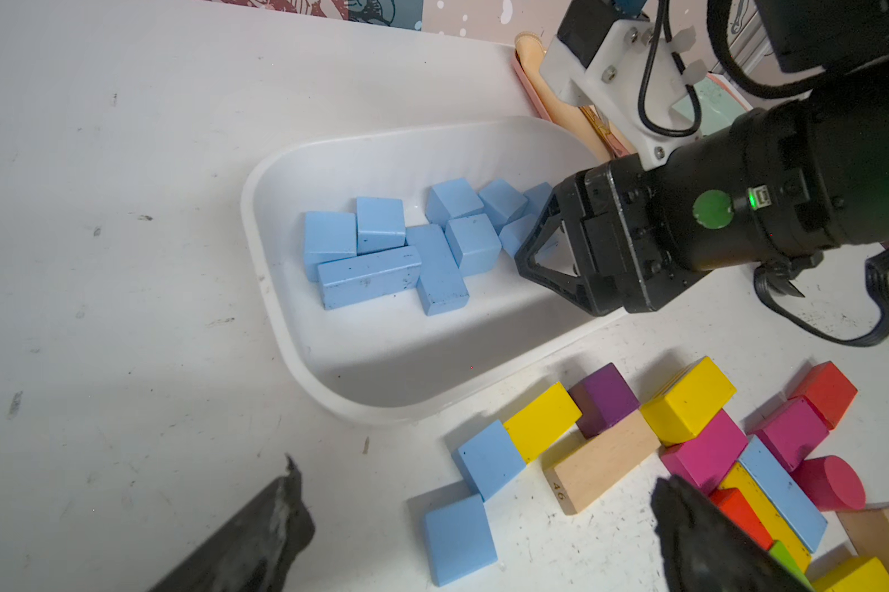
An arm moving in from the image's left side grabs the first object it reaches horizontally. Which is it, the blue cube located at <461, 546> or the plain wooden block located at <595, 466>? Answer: the blue cube
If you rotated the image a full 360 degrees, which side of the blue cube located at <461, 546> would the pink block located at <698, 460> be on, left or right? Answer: right
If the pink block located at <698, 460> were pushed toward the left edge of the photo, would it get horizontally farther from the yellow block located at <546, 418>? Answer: no
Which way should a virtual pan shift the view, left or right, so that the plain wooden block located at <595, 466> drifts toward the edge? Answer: left
